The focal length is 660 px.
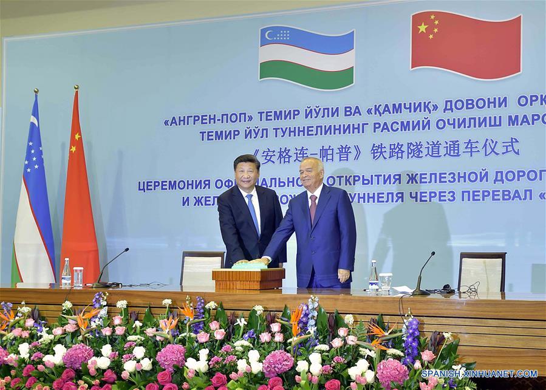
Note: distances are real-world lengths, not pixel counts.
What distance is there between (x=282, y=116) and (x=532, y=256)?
7.90 feet

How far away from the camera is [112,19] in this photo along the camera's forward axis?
661cm

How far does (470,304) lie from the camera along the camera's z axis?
2.51 metres

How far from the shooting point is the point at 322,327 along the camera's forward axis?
2.54m

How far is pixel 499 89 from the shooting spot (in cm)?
525

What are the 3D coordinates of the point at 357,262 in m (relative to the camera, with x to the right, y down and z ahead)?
(0.73, 0.58, 5.64)

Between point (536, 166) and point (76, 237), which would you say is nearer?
point (536, 166)

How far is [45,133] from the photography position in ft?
21.7

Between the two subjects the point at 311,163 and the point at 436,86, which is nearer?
the point at 311,163

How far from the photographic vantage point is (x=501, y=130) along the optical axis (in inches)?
205

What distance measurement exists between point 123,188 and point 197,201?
2.58ft

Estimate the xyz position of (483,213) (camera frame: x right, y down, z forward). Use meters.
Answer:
(1.68, 0.15, 5.23)

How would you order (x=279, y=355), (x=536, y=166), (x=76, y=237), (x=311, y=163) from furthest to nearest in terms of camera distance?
1. (x=76, y=237)
2. (x=536, y=166)
3. (x=311, y=163)
4. (x=279, y=355)

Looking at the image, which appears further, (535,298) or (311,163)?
(311,163)

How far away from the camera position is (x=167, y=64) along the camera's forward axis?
20.7ft

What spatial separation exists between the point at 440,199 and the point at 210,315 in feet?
10.0

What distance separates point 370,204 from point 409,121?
76cm

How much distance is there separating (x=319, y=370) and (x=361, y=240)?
3331 millimetres

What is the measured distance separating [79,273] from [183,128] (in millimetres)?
2530

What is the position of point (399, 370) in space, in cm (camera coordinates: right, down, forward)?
(44, 61, 227)

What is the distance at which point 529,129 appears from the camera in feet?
16.8

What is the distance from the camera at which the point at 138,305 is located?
2975mm

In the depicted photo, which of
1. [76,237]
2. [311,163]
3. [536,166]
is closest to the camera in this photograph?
[311,163]
